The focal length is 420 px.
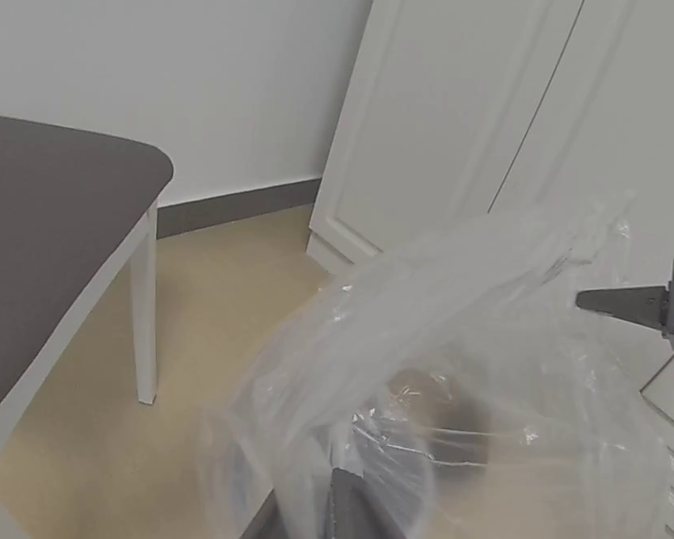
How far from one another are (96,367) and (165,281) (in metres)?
0.270

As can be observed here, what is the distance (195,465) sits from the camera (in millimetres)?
587

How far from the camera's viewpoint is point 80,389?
616mm

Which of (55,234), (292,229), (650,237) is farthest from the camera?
(292,229)

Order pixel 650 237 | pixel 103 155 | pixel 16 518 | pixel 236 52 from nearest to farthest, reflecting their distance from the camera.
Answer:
pixel 103 155, pixel 16 518, pixel 650 237, pixel 236 52

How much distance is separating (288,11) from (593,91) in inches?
26.62

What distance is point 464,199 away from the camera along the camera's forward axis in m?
0.759

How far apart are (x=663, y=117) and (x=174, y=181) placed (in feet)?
3.156

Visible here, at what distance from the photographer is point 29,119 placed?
606 millimetres

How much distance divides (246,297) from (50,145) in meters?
0.603

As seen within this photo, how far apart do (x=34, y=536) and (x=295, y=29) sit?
1.098m

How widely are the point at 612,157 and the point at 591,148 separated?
36 mm

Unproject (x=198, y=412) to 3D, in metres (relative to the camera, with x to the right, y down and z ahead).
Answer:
(-0.232, 0.242, 0.662)

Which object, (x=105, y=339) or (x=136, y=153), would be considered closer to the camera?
(x=136, y=153)

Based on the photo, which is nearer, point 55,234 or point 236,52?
point 55,234

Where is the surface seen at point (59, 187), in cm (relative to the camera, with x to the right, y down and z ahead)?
(-23.6, -7.0, 30.9)

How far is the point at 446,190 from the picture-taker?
77.7cm

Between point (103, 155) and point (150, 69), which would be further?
point (150, 69)

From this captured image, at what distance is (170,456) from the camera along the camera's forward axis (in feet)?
1.917

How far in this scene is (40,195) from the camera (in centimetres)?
29.2

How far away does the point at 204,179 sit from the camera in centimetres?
99.7

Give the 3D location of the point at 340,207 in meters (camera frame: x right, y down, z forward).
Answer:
(0.008, -0.148, 0.982)

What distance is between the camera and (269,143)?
42.44 inches
